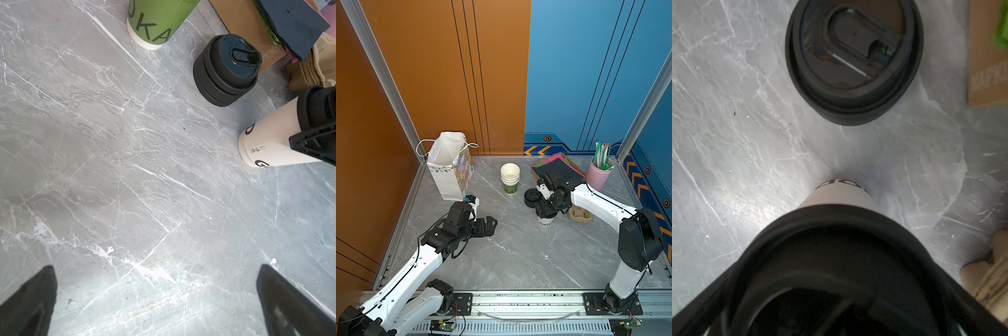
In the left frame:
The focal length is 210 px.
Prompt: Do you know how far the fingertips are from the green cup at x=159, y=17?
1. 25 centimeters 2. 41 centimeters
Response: 1.

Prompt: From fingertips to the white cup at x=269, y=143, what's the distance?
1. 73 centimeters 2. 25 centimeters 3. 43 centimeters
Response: 2.

